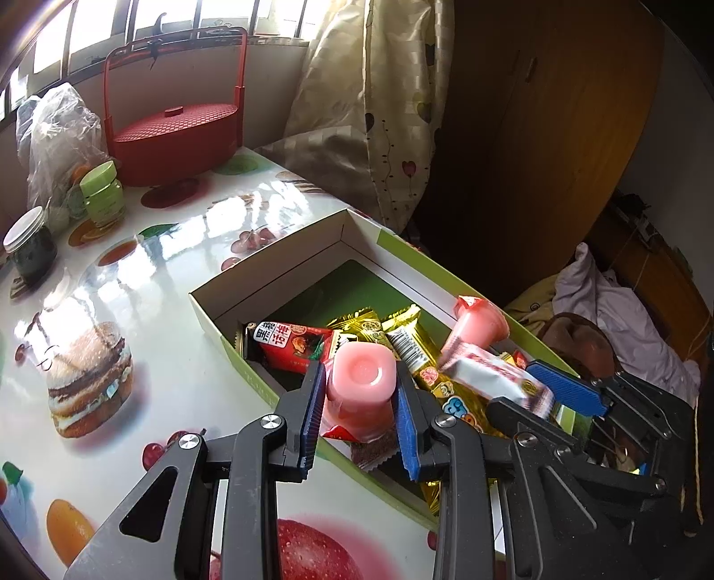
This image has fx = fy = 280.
1. Give your best guess for how wide the pink jelly cup at (363, 375) is. [inches] Just the number.
1.0
